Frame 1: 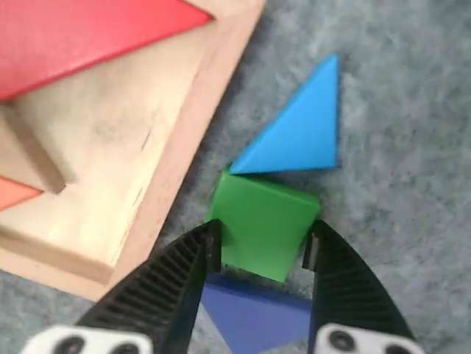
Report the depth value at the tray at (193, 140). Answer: 10.7 cm
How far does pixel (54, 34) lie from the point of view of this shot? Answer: 9.2 cm
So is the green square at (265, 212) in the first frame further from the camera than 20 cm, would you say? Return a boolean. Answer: False
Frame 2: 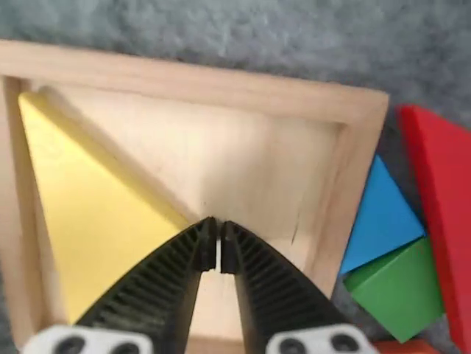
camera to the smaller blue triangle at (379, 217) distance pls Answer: 11.6 cm
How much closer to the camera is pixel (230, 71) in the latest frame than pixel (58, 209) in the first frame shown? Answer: 2.8 cm
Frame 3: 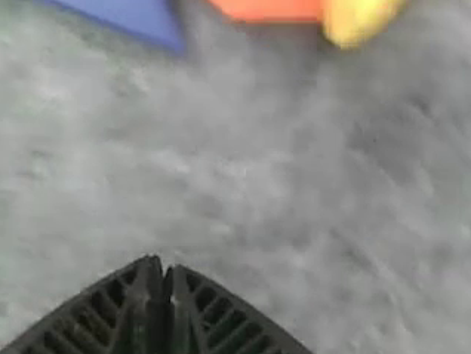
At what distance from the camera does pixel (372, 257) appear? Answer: 15.2 cm
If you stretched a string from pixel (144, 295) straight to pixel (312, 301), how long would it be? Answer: 4.7 cm
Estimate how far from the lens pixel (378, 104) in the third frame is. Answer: 15.2 cm
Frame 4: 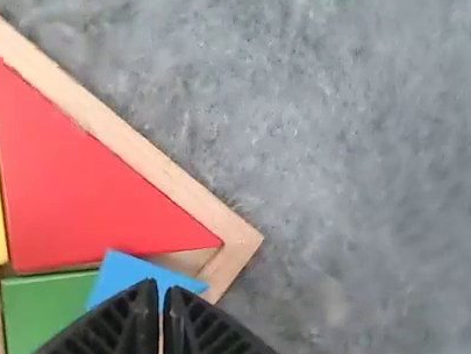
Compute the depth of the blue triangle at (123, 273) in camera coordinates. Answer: 16.8 cm
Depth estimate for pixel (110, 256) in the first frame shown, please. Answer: 13.4 cm
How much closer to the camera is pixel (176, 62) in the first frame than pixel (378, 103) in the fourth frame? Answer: 10.3 cm
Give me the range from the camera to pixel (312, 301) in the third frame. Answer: 14.7 cm
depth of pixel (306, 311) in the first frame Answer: 13.3 cm
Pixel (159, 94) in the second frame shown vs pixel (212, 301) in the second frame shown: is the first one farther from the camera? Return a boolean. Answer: False
